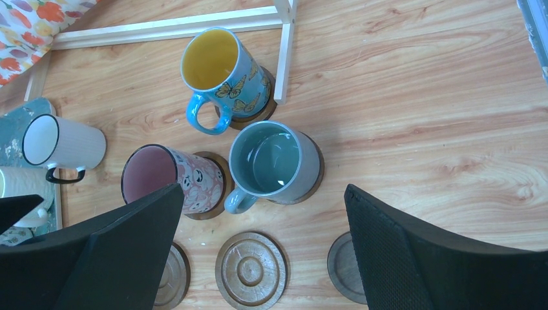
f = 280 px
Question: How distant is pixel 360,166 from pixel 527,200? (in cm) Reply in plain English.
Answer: roughly 18.6 centimetres

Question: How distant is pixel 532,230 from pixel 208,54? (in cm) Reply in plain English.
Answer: roughly 43.9 centimetres

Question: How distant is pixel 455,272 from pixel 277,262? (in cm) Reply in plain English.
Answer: roughly 35.0 centimetres

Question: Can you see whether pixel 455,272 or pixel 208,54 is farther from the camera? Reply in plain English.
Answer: That would be pixel 208,54.

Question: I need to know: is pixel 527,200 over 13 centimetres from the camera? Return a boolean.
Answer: True

